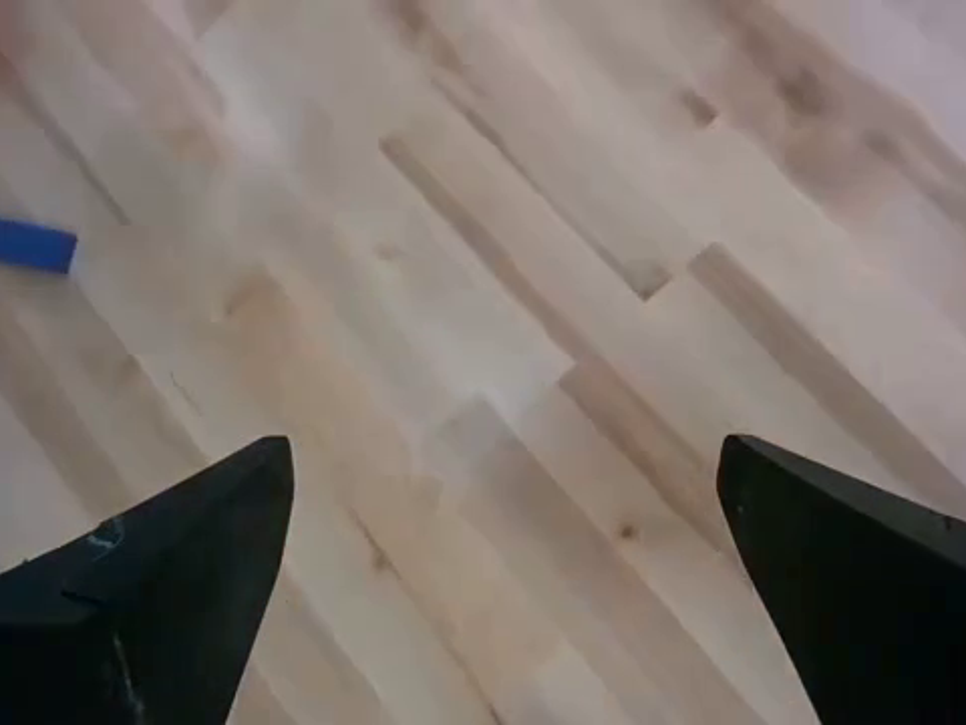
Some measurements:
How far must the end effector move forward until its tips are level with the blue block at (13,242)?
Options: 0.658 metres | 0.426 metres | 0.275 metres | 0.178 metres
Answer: 0.275 metres
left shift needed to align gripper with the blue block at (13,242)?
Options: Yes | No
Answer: Yes
